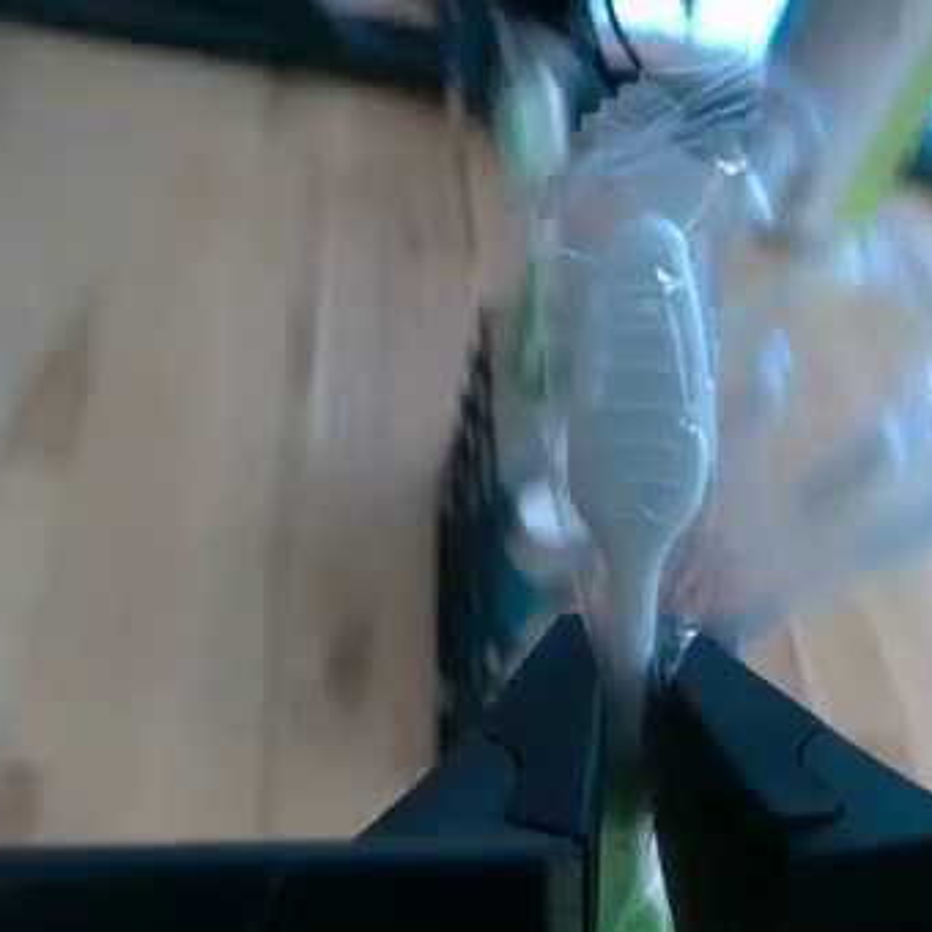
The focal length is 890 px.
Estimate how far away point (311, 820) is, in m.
0.301
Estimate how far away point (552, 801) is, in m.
0.062
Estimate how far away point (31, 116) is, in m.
0.499
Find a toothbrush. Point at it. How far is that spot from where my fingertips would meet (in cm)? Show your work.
Where the fingertips would meet: at (629, 644), depth ≈ 10.9 cm
Toothbrush: at (640, 354), depth ≈ 9.6 cm
Ahead = object depth - fingertip depth = 9.6 - 10.9 = -1.3 cm
Right of the fingertips ≈ 0.0 cm
Down from the fingertips ≈ -3.3 cm
Straight-line distance = sqrt(ahead^2 + right^2 + down^2) = sqrt((-1.3)^2 + 0.0^2 + (-3.3)^2) = 3.5 cm
